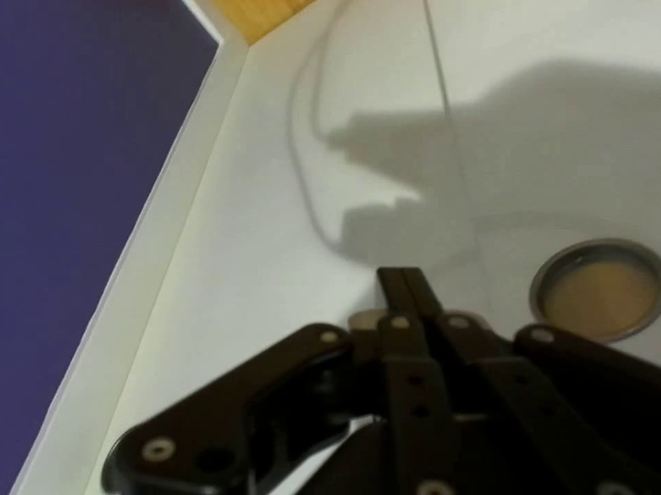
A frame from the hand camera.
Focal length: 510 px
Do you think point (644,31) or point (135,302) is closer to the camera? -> point (644,31)
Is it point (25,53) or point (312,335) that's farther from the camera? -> point (25,53)
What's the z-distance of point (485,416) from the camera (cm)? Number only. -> 10.1
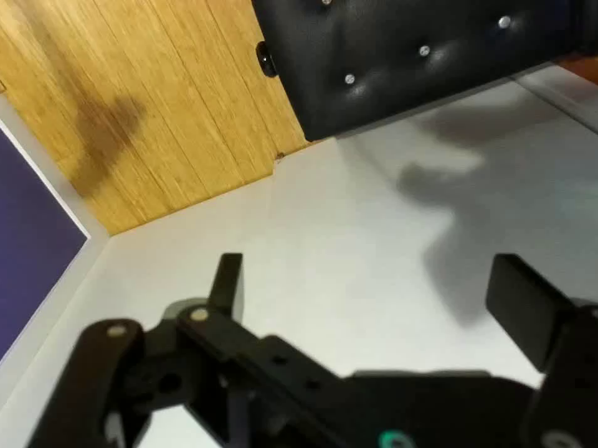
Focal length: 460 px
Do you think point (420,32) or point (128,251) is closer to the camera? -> point (420,32)
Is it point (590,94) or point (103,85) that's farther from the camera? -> point (103,85)
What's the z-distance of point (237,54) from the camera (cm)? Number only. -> 127.4
